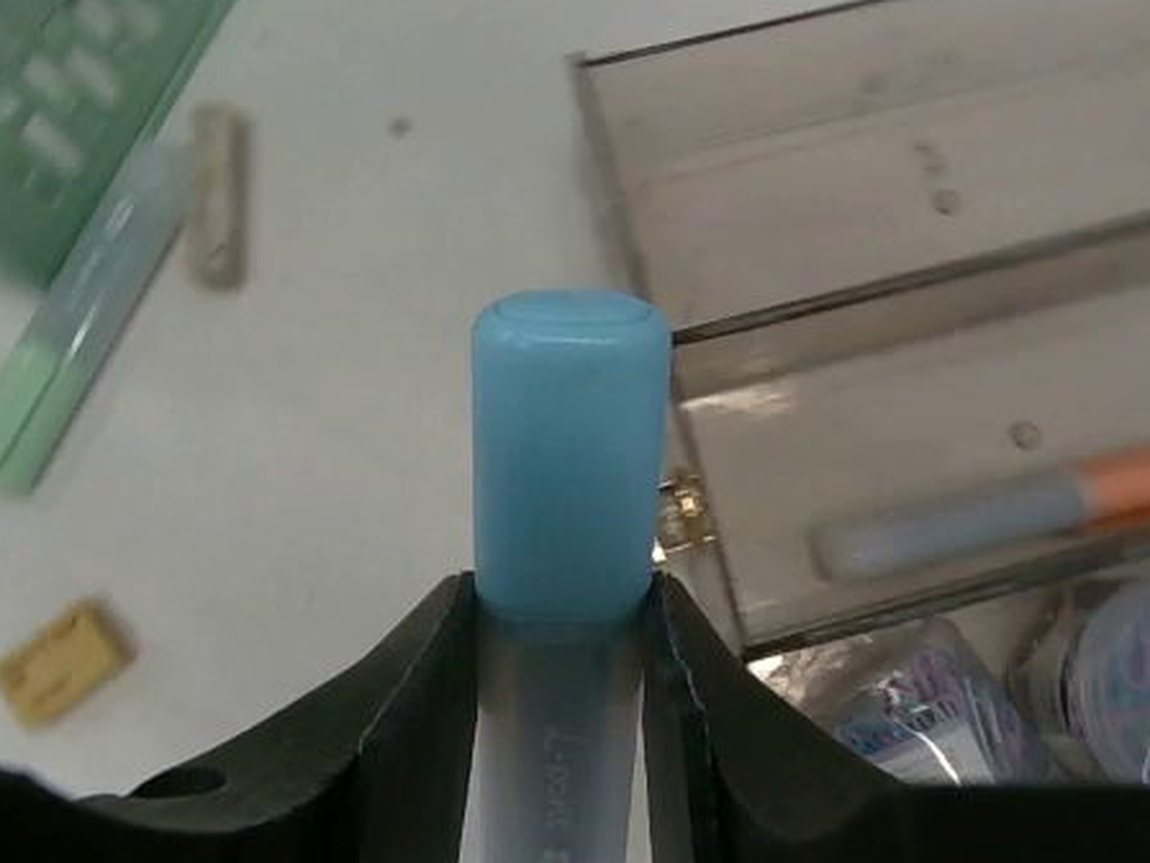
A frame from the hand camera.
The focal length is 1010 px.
Input: Which would a lidar pulse from the camera bounce back from later: the small yellow eraser @ (78, 653) or the blue highlighter @ (568, 360)? Return JSON.
Output: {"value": "the small yellow eraser"}
Input: Using top-left origin pixel coordinates, which of the blue highlighter @ (568, 360) or the small yellow eraser @ (78, 653) has the minimum vertical coordinate? Return JSON.
Output: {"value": "the blue highlighter"}
Input: With the camera turned upside down around its lens axis, which side of the small yellow eraser @ (78, 653) would the blue highlighter @ (568, 360) be on, right or left? Return JSON.
Output: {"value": "left"}
